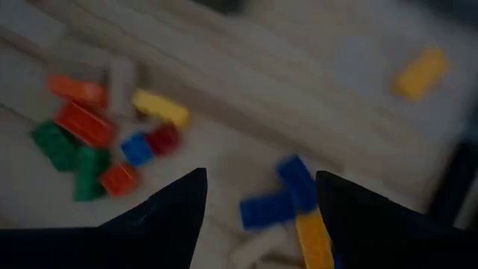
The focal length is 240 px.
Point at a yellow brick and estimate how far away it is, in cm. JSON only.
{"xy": [426, 71], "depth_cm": 29.4}
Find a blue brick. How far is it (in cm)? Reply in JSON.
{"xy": [137, 149], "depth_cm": 29.8}
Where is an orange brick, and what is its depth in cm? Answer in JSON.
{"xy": [84, 92], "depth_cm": 29.2}
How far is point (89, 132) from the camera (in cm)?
29.8
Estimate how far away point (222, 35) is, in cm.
32.7
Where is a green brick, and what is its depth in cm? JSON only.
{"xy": [57, 144], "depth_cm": 30.0}
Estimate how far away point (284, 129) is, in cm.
31.8
